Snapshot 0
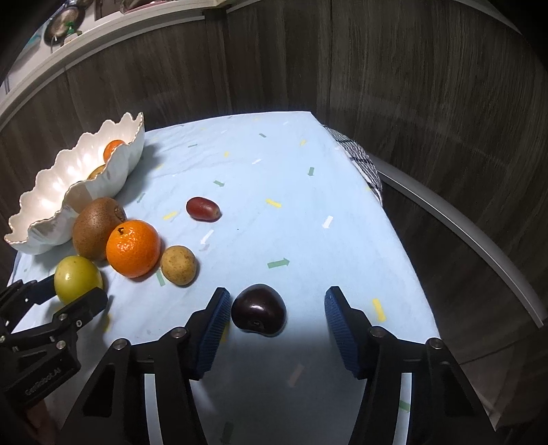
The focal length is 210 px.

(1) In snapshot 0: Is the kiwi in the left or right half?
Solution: left
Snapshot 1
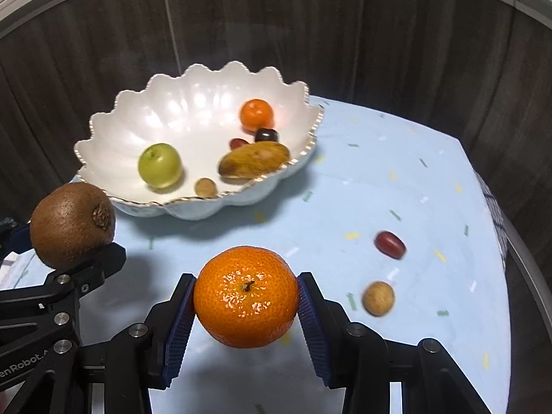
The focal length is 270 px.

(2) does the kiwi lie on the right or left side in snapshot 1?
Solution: left
